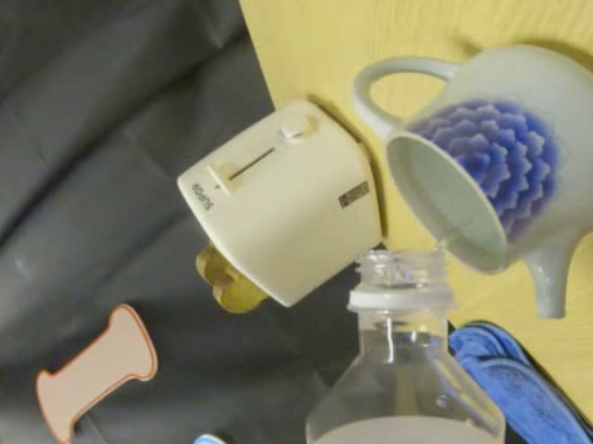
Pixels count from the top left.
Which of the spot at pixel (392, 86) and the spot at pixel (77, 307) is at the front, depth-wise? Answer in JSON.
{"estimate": "spot at pixel (392, 86)"}
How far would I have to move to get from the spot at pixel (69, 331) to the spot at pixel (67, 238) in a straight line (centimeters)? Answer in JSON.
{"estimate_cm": 20.0}
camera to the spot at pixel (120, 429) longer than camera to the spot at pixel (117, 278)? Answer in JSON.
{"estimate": false}
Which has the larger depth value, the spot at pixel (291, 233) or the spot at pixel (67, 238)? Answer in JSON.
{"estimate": "spot at pixel (67, 238)"}
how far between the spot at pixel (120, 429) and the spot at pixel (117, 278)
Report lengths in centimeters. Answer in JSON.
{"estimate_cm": 29.6}
